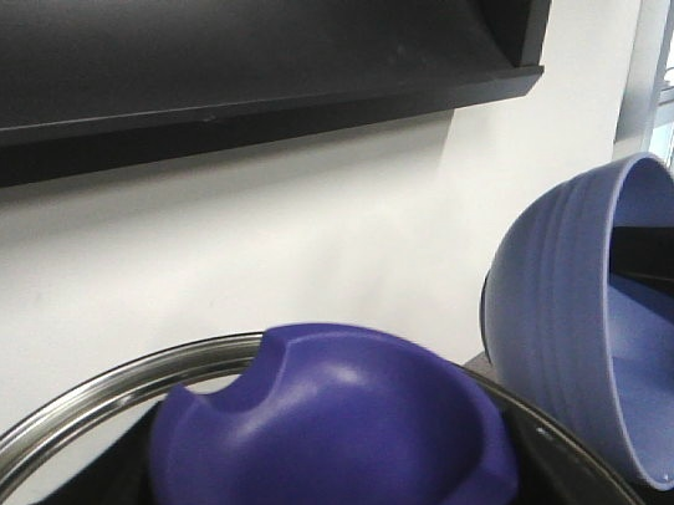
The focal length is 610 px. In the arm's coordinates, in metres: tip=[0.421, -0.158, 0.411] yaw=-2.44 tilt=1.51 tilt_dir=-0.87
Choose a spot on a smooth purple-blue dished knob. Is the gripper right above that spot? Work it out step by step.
Smooth purple-blue dished knob: at (350, 472)
Where the gripper would land: (335, 448)
Gap right in the picture ≈ 0.003 m
Gap up in the picture ≈ -0.017 m
Picture right, in the arm's axes = (cos(yaw), sin(yaw)) = (cos(-2.44), sin(-2.44)) = (-0.764, -0.645)
Picture up, in the arm's axes = (-sin(yaw), cos(yaw)) = (0.645, -0.764)
Move = gap right * picture right + gap up * picture up = 0.003 * (-0.764, -0.645) + (-0.017) * (0.645, -0.764) = (-0.013, 0.011) m
Target = tip + move = (0.421, -0.158) + (-0.013, 0.011) = (0.408, -0.147) m
Length of the move = sqrt((-0.013)^2 + 0.011^2) = 0.017 m
Lined up (within 0.02 m)? 0.017 < 0.02, so yes
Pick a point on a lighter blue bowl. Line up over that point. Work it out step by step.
Lighter blue bowl: at (592, 345)
Where the gripper would land: (335, 448)
Gap right in the picture ≈ 0.094 m
Gap up in the picture ≈ 0.102 m
Picture right, in the arm's axes = (cos(yaw), sin(yaw)) = (cos(-2.44), sin(-2.44)) = (-0.764, -0.645)
Picture up, in the arm's axes = (-sin(yaw), cos(yaw)) = (0.645, -0.764)
Move = gap right * picture right + gap up * picture up = 0.094 * (-0.764, -0.645) + 0.102 * (0.645, -0.764) = (-0.006, -0.139) m
Target = tip + move = (0.421, -0.158) + (-0.006, -0.139) = (0.415, -0.297) m
Length of the move = sqrt((-0.006)^2 + (-0.139)^2) = 0.139 m
Lined up already (within 0.02 m)? 0.139 >= 0.02, so no
